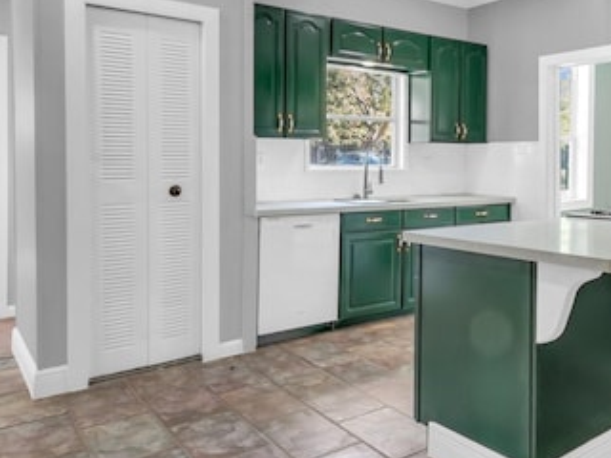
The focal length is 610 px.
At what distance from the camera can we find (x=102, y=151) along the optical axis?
3550mm

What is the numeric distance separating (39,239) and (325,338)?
1.84m

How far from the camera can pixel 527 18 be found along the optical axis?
4.77 metres

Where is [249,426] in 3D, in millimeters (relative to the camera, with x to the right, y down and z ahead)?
(-230, 893, 2950)

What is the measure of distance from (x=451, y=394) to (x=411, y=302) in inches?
92.0

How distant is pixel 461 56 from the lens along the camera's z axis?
16.9 feet

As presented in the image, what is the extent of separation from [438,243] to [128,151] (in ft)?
6.75

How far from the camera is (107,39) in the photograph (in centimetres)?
348

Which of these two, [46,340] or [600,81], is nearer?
[46,340]

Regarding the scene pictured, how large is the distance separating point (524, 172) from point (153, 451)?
3.62 meters

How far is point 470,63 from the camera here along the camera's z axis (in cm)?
519

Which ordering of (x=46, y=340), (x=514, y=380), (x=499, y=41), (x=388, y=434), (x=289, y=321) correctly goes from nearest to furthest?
(x=514, y=380)
(x=388, y=434)
(x=46, y=340)
(x=289, y=321)
(x=499, y=41)

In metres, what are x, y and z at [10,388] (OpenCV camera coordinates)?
(-1.52, 0.83, 3.70)

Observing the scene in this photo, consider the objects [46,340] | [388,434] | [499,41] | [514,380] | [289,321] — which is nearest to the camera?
[514,380]

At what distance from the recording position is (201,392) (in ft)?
11.3

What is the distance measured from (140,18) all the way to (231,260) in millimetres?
1503

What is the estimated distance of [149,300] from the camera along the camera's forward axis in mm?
3778

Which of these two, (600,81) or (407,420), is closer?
(407,420)

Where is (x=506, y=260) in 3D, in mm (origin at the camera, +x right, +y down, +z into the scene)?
(719, 114, 2086)

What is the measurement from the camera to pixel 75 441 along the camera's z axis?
2.95 m

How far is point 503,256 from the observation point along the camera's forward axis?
2042 millimetres

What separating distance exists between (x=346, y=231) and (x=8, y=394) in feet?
6.96

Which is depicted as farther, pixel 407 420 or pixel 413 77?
pixel 413 77
